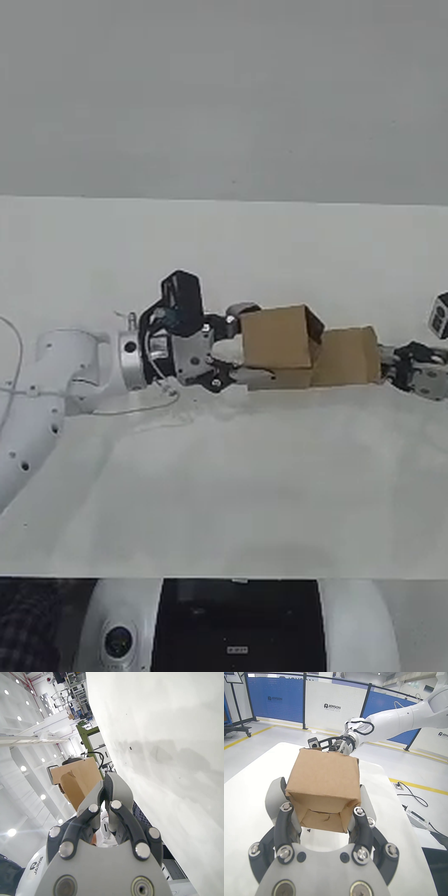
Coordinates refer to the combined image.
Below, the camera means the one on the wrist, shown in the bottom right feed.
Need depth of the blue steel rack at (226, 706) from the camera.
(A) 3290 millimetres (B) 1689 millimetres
B
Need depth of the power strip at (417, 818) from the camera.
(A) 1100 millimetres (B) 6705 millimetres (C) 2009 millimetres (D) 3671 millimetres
A
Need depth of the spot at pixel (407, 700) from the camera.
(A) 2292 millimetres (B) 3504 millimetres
A
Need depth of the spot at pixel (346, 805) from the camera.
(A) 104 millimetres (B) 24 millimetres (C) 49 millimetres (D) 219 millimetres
A
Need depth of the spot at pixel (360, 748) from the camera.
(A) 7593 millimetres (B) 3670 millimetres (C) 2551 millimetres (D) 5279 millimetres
C
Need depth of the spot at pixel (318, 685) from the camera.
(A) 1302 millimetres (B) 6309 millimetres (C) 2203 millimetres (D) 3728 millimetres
C
